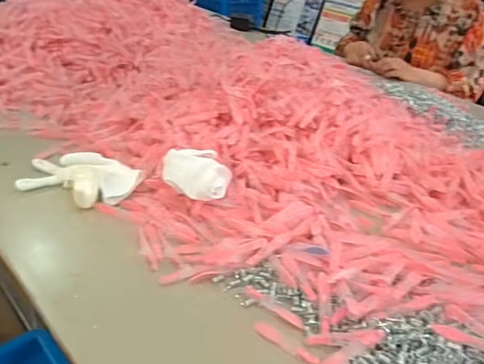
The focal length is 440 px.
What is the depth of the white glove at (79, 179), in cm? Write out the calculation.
Endpoints: (31, 161), (133, 191)
Actual size ≈ 16.1 cm
Size in pixels = √((133 - 31)² + (191 - 161)²) = 106 px
Depth = focal length · actual size / size in pixels = 440 · 16.1 / 106 = 66.8 cm
